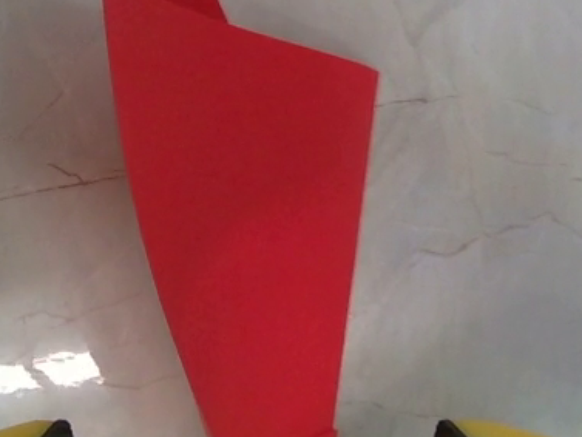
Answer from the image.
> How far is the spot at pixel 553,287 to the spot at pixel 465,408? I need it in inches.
2 in
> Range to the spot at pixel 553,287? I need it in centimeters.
24 cm
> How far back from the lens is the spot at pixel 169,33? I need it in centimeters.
12 cm
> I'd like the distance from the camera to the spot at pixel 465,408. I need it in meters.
0.23 m
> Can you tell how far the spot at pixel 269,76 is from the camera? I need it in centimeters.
13 cm
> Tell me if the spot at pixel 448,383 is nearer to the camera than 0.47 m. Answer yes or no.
yes
